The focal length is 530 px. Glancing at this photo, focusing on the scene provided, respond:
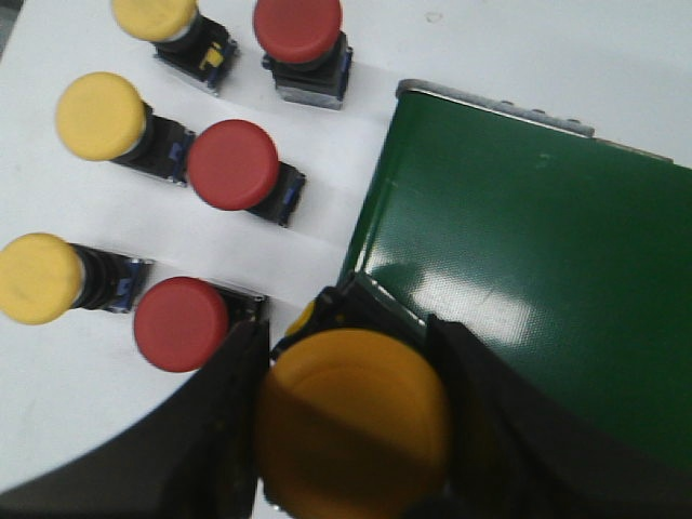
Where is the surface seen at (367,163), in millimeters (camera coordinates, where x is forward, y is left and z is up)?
(288, -11, 39)

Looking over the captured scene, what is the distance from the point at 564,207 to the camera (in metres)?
0.21

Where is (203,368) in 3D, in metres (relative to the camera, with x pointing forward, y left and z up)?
(0.098, 0.026, -0.024)

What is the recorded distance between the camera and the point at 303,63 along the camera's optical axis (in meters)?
0.24

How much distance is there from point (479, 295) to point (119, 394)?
202 mm

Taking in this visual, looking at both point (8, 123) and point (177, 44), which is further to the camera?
point (8, 123)

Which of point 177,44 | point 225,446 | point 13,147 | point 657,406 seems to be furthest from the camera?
point 13,147

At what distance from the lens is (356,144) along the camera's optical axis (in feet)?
0.95

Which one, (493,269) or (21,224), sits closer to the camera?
(493,269)

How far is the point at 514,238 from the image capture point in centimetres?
21.3

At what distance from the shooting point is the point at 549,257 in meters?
0.21

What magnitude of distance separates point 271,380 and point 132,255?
21.8cm

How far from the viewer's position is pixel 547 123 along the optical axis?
0.21m

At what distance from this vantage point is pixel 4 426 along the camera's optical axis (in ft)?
0.96

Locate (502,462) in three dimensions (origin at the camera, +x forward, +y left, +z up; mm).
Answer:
(79, -23, -33)

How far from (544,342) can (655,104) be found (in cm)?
15.7

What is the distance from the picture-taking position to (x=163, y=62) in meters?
0.27

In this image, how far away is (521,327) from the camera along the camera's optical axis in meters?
0.21

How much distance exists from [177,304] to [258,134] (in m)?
0.08

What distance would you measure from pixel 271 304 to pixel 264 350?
16.9 cm

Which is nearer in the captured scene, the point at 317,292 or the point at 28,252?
the point at 28,252

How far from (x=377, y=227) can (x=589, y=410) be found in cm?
10.7

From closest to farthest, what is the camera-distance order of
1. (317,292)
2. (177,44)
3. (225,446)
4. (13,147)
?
(225,446) < (177,44) < (317,292) < (13,147)
